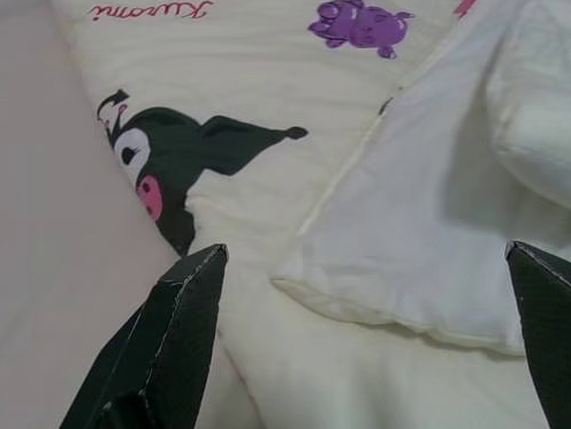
Of the spot at (x=176, y=403) and the spot at (x=197, y=231), the one with the larger depth is the spot at (x=197, y=231).
Of the spot at (x=147, y=49) and the spot at (x=174, y=315), the one with the larger depth is the spot at (x=147, y=49).
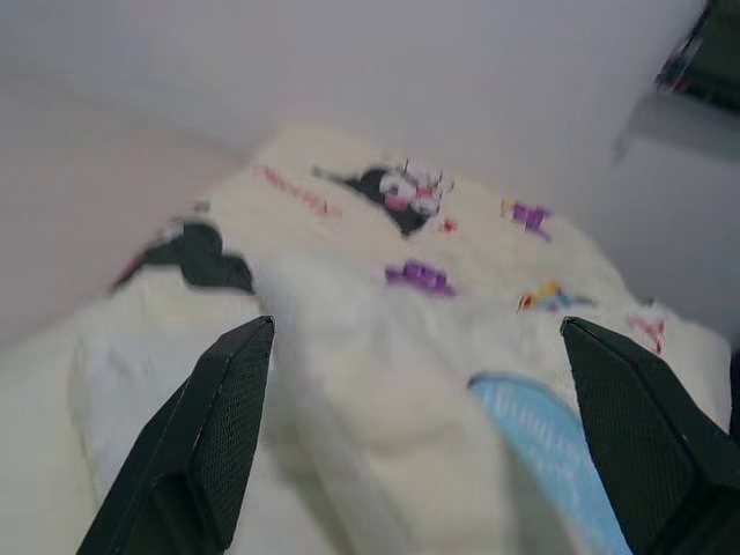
Of the spot at (x=227, y=297) and the spot at (x=337, y=180), the one with the larger depth is the spot at (x=337, y=180).
Of the spot at (x=133, y=54) and the spot at (x=139, y=313), the one with the larger depth is the spot at (x=133, y=54).
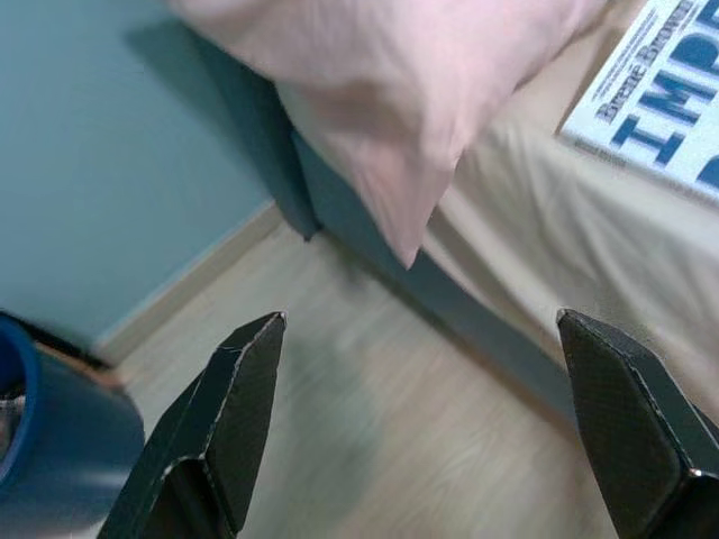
Of the spot at (x=374, y=442) and the spot at (x=536, y=225), the one with the larger depth is the spot at (x=374, y=442).
Of the spot at (x=157, y=100) and the spot at (x=672, y=19), the one with the larger depth is the spot at (x=157, y=100).
